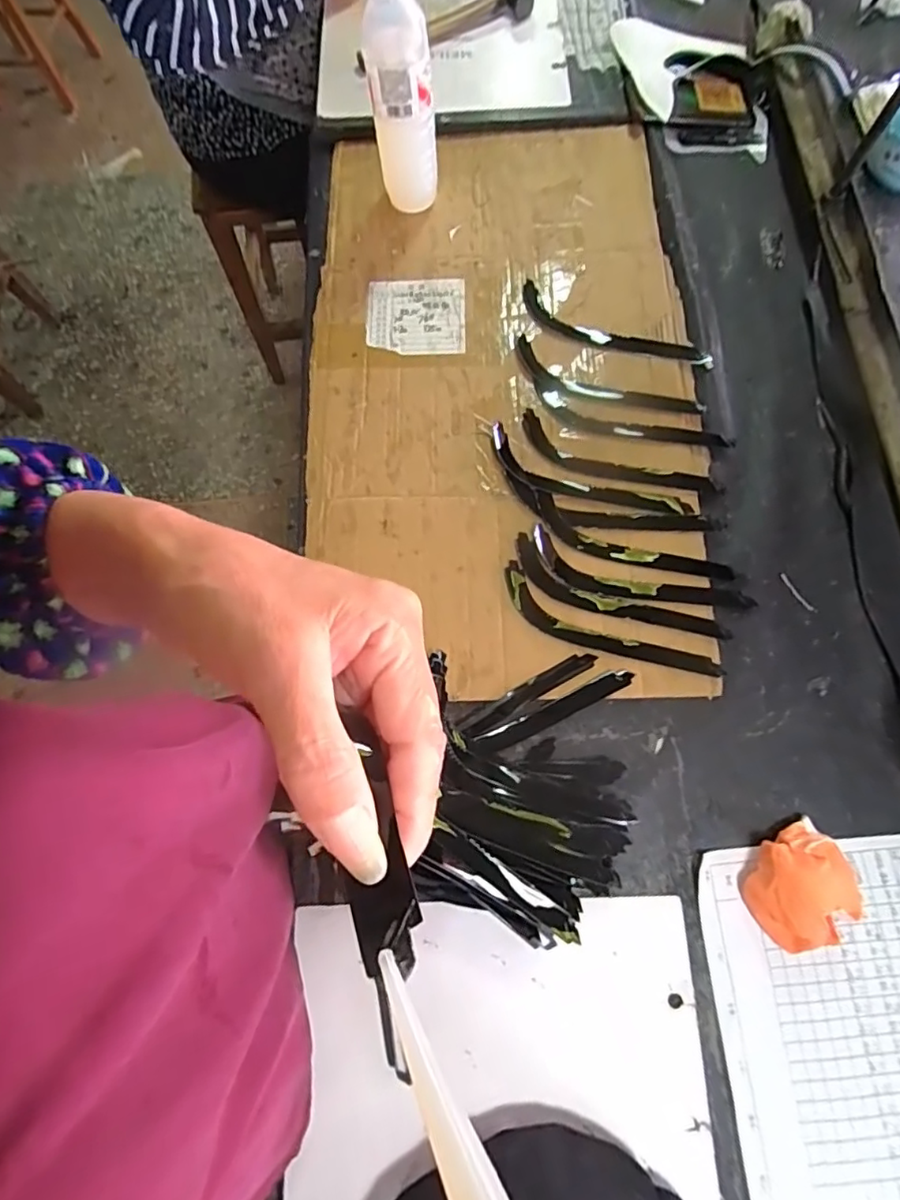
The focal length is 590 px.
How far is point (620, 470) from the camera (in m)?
0.599
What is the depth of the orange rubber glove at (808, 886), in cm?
46.5
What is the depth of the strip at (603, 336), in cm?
64.0
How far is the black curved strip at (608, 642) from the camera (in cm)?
54.6
